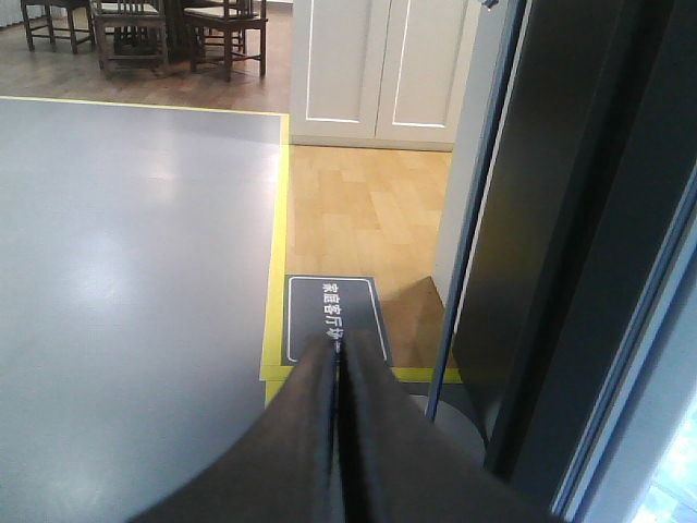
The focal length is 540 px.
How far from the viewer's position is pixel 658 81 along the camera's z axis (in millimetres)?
281

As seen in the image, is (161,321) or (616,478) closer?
(616,478)

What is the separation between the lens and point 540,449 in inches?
15.93

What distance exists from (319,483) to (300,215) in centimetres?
223.7

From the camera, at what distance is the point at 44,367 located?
4.655ft

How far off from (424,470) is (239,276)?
180.8 cm

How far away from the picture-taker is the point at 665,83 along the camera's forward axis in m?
0.278

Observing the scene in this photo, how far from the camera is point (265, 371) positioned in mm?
1440

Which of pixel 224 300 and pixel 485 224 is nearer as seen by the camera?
pixel 485 224

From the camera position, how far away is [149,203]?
2.295m

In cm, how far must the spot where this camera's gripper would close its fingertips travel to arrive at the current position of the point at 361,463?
4.8

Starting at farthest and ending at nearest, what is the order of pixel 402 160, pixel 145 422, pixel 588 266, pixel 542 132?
pixel 402 160 → pixel 145 422 → pixel 542 132 → pixel 588 266

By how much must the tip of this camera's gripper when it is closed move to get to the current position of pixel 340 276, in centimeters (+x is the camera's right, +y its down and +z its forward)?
(1.8, 10.4, 176.8)

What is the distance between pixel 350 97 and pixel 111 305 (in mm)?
1852

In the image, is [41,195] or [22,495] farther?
[41,195]

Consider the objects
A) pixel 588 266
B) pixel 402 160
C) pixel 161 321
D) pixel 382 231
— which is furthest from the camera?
pixel 402 160

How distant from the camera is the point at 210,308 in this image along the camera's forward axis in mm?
1670

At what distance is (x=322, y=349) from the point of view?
10.7 centimetres

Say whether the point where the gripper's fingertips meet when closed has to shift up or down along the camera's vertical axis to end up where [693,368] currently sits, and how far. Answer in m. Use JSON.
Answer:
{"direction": "down", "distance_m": 0.049}

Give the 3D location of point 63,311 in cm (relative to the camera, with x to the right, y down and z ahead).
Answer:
(-81.9, 22.0, 162.9)

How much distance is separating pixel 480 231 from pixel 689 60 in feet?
3.526

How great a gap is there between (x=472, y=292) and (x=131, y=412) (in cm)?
89.4

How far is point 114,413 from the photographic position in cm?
129.6

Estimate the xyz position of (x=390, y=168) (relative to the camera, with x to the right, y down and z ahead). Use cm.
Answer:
(29.3, -37.2, 284.3)

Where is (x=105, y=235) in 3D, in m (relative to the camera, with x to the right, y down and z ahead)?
(-0.867, -0.009, 2.030)

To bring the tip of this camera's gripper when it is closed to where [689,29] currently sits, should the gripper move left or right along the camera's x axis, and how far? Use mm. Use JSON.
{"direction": "right", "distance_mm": 175}

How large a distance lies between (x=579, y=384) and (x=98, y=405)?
1243mm
